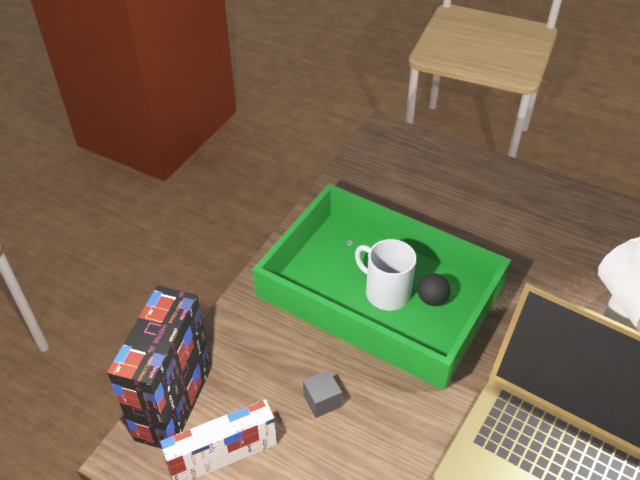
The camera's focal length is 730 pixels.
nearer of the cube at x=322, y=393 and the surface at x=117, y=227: The cube at x=322, y=393.
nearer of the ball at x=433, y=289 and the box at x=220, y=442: The box.
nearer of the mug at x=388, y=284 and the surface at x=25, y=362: The mug at x=388, y=284.
